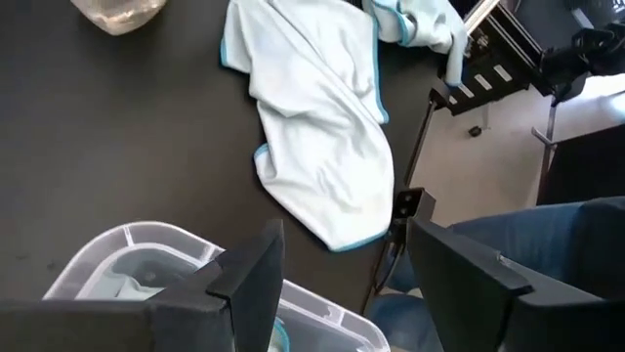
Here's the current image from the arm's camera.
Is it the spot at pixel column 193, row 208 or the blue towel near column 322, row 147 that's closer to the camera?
the spot at pixel column 193, row 208
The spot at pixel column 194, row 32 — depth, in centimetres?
33.4 centimetres
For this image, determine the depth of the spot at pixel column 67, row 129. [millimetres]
269 millimetres
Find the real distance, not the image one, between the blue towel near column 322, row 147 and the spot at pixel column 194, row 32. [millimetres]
183 millimetres
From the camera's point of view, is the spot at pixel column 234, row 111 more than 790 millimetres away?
no
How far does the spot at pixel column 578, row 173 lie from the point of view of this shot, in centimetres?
181.0 centimetres
